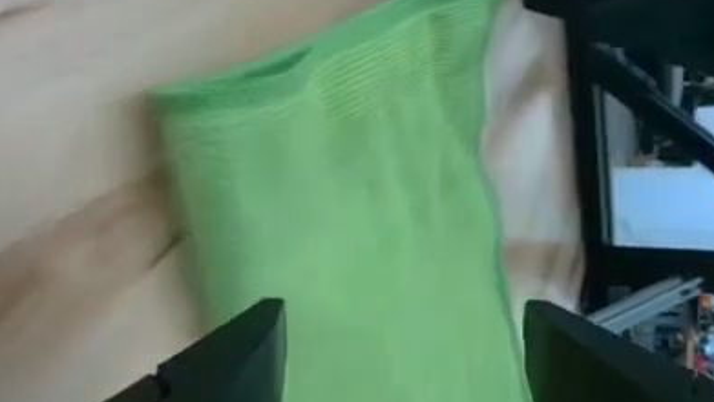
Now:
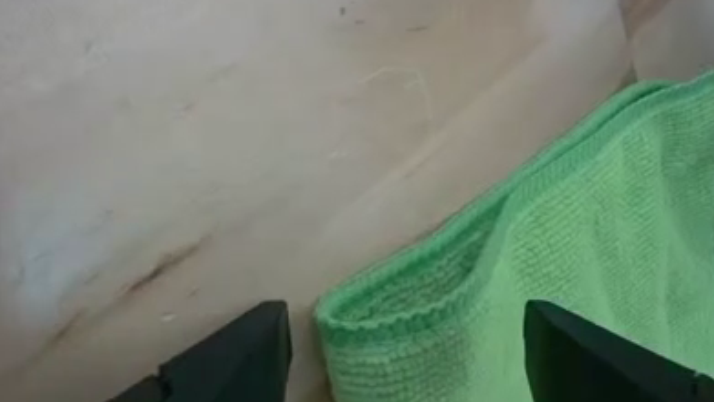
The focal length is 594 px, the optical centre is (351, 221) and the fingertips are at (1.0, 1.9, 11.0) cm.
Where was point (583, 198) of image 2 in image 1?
[372, 68]
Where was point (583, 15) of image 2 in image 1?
out of view
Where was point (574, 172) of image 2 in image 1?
[368, 40]
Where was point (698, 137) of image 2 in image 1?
[460, 41]
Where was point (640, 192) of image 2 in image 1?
[418, 75]
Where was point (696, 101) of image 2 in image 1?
[459, 7]
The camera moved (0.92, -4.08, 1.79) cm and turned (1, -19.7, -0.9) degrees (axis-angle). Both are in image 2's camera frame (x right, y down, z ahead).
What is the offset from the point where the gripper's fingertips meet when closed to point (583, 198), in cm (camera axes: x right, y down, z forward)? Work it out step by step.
Match in image 1: (372, 68)
Lens distortion: small
Without the rotation = (372, 68) rotated by (-1, 19.7, 0.9) degrees = (590, 70)
Disparity in y = 70 − 198 = -128 px
Pixels from centre = 70 − 221 = -151 px
Depth = (focal length × move down − pixels from centre × move ahead) / disparity = (594 × (-4.08) − (-151) × 1.79) / (-128) = (-2423.52 − (-270.29)) / (-128) = -2153.23 / (-128) = 16.8 cm
Right of the camera = (x − centre x) × depth / focal length = (583 − 351) × 16.8 / 594 = 6.6 cm
Down from the camera = (y − centre y) × depth / focal length = (198 − 221) × 16.8 / 594 = -0.7 cm
Offset = (right, down, depth) − fingertips = (6.6, -0.7, 16.8) − (1.0, 1.9, 11.0) = (5.6, -2.6, 5.8) cm
If I closed now, would that point be between the fingertips? no
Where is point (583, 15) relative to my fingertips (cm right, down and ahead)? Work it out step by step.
Match in image 1: out of view, so can't triangulate
Depth by eye ≈ 17.5 cm
Right of the camera = (x − centre x) × depth / focal length = (583 − 351) × 17.5 / 594 = 6.8 cm
Down from the camera = (y − centre y) × depth / focal length = (15 − 221) × 17.5 / 594 = -6.1 cm
Offset = (right, down, depth) − fingertips = (6.8, -6.1, 17.5) − (1.0, 1.9, 11.0) = (5.8, -8.0, 6.5) cm
If I closed now, would that point be between the fingertips? no
